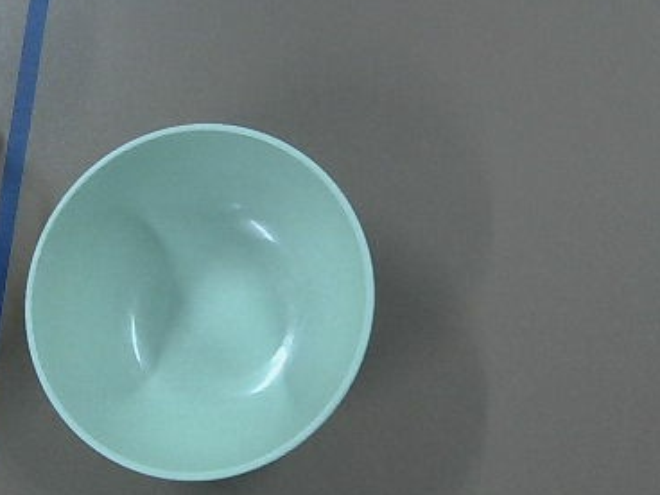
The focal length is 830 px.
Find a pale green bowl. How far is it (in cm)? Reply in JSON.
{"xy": [199, 286], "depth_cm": 36.5}
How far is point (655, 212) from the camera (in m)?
0.339
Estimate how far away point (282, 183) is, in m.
0.330
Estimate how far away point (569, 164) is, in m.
0.349
